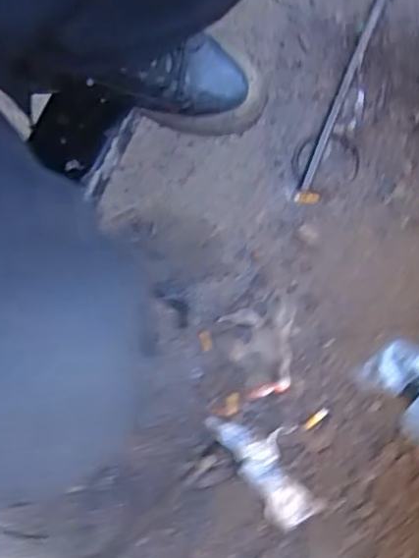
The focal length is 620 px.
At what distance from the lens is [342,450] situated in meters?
0.927

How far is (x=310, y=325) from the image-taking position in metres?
1.002

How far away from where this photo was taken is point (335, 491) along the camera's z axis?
951mm

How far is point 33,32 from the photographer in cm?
50.7

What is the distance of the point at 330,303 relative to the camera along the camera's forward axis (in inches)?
39.89

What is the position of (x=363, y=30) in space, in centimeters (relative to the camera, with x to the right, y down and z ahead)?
(27.0, -43.0, 110.3)

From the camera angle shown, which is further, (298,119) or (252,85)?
(298,119)

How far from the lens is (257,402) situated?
0.967 m

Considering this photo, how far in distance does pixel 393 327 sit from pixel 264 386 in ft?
0.764

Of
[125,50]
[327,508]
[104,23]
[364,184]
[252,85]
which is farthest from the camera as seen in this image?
[364,184]

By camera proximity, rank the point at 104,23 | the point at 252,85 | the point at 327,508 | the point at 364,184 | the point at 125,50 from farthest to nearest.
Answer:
the point at 364,184 > the point at 327,508 > the point at 252,85 > the point at 125,50 > the point at 104,23

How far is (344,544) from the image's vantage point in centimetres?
90.8

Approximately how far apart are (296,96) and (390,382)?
2.187ft

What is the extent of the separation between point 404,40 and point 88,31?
30.71 inches

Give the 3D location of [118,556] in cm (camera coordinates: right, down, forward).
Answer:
(-14.0, 42.8, 94.5)

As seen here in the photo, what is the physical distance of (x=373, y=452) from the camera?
0.955 m

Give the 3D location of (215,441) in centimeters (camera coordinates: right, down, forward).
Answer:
(1.0, 25.3, 95.4)

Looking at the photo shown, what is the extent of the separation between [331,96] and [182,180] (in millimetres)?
298

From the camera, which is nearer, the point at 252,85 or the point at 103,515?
the point at 252,85

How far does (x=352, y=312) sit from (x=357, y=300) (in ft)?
0.076

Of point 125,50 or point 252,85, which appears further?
point 252,85

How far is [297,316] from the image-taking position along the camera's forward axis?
39.60 inches

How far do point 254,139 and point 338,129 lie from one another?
14.4 centimetres
